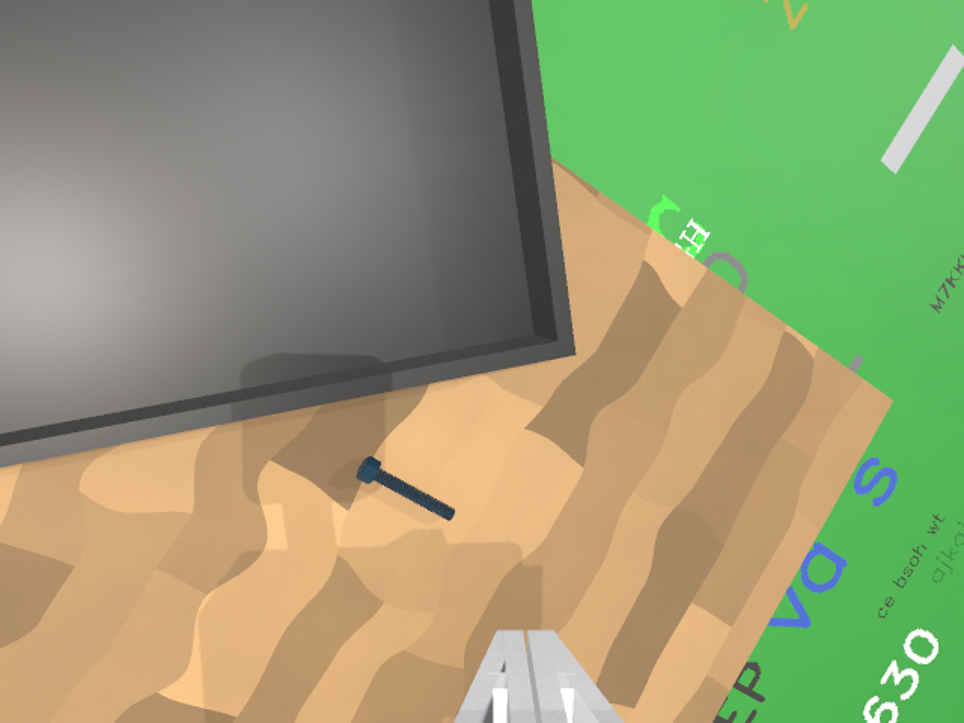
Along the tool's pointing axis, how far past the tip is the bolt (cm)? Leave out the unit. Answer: 11.2
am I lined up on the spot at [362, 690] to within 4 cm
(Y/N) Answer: N.
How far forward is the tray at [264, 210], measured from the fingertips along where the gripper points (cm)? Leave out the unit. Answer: 11.3
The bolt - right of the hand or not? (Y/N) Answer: N.
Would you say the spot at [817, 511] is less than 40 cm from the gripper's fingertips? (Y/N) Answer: Y.
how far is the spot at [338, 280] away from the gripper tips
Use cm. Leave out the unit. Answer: 13.8
